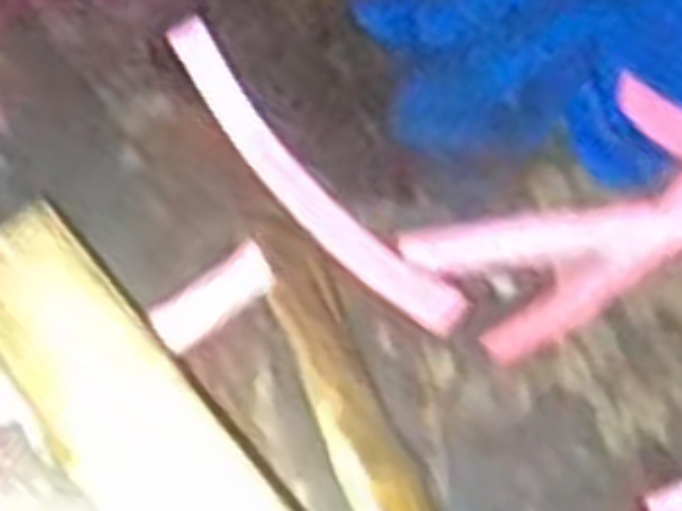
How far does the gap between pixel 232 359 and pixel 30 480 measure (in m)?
0.07

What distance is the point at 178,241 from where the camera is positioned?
1.868ft

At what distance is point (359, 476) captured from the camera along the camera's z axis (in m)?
0.49

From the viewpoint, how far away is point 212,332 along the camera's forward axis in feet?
1.75

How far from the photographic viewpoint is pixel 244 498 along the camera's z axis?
0.52 meters

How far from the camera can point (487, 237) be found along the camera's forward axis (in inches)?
22.46

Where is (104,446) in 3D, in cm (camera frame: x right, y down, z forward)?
(-7.3, 5.9, 52.2)

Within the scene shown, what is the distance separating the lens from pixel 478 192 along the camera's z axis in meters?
0.58

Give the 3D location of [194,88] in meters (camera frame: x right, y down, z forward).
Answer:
(-0.051, -0.058, 0.586)

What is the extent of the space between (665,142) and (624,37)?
0.143ft

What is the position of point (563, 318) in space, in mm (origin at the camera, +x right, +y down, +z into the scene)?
(72, 20, 552)

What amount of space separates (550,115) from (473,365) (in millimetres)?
100

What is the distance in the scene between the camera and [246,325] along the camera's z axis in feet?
1.77

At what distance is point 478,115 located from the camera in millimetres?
592

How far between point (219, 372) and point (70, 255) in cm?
6.1

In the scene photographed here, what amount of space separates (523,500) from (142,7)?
0.23 meters

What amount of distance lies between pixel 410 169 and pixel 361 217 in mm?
26

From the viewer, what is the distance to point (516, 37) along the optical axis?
60.5 cm
